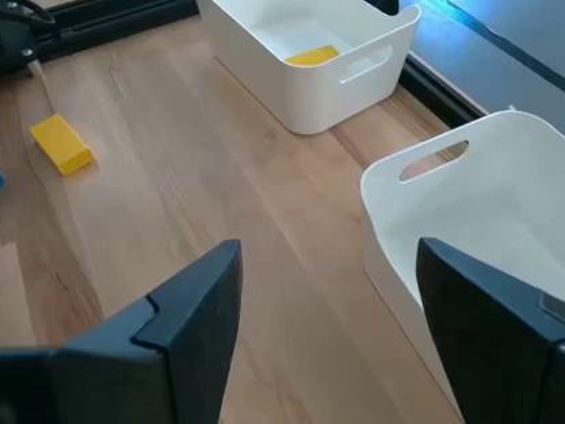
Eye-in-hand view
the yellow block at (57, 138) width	2.8 cm
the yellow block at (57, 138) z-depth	38.0 cm
